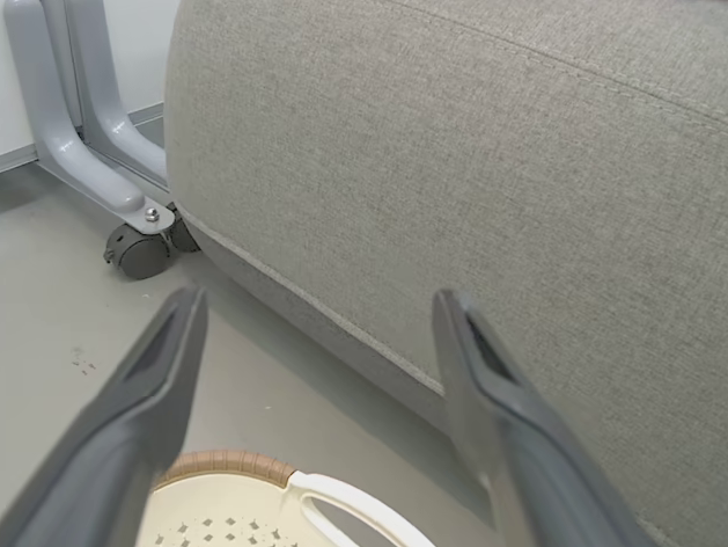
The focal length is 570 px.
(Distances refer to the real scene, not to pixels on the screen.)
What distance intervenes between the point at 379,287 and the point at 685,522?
21.3 cm

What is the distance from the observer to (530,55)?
29.2 cm

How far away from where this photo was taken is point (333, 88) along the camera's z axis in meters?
0.34

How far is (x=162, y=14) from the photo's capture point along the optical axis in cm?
65.9

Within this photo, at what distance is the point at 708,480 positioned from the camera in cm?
29.8

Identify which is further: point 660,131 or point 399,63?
point 399,63

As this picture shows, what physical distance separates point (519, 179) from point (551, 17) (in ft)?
0.28

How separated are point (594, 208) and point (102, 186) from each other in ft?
1.58

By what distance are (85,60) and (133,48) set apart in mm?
79

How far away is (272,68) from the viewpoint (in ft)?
1.18

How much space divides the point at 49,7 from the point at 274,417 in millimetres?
469

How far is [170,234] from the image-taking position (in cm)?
58.2

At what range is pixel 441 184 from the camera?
12.43 inches

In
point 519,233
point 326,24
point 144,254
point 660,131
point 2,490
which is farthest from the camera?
point 144,254

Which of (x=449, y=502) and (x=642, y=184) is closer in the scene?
(x=642, y=184)

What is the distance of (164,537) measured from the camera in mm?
280

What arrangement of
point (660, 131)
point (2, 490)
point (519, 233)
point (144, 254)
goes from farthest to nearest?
point (144, 254) > point (2, 490) > point (519, 233) > point (660, 131)

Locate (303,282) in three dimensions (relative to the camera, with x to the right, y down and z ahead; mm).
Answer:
(-45, 6, 421)

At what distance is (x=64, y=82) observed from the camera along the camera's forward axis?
0.58 metres

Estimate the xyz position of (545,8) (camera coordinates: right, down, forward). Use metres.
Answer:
(0.094, -0.137, 0.303)

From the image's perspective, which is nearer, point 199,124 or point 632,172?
point 632,172

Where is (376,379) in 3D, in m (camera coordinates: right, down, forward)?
(0.010, 0.083, 0.445)

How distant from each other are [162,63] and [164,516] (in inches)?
23.23
